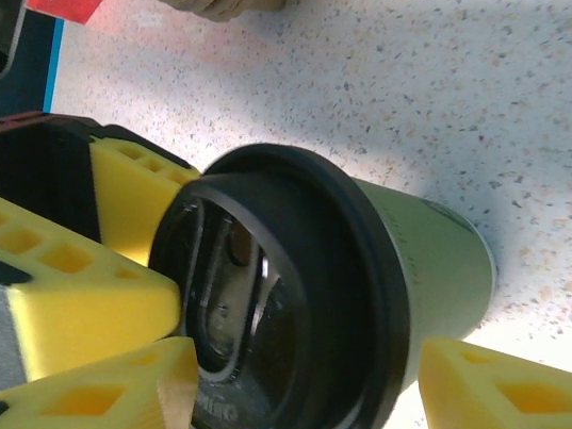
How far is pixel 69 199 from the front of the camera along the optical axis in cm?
17.0

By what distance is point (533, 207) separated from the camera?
0.530 feet

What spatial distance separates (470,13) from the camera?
180 mm

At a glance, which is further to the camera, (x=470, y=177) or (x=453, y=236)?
(x=470, y=177)

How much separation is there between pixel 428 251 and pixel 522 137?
8.2 cm

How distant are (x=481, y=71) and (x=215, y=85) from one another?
201 millimetres

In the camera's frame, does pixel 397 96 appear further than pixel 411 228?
Yes

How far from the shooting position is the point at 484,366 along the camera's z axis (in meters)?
0.073

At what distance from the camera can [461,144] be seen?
0.182 metres

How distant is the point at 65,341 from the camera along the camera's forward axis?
99 mm

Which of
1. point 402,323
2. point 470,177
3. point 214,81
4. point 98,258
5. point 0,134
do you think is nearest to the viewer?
point 402,323

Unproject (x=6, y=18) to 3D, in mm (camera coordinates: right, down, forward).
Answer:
(-88, -62, 132)

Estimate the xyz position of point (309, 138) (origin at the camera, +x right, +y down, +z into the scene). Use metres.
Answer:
(0.014, -0.045, 0.248)

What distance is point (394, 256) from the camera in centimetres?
9.1

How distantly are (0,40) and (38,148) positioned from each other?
1.57 inches

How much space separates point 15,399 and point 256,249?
0.164 feet

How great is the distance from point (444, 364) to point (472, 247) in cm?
9.0

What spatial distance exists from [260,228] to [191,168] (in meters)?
0.096

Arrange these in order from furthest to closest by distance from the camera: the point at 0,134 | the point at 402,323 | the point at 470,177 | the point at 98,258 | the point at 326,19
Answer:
the point at 326,19, the point at 470,177, the point at 0,134, the point at 98,258, the point at 402,323

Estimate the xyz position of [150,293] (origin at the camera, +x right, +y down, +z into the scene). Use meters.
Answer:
(-0.034, 0.020, 0.108)

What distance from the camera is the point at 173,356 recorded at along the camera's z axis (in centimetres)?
8.2

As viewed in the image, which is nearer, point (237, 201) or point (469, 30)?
point (237, 201)

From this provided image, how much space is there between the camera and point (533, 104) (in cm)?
16.2
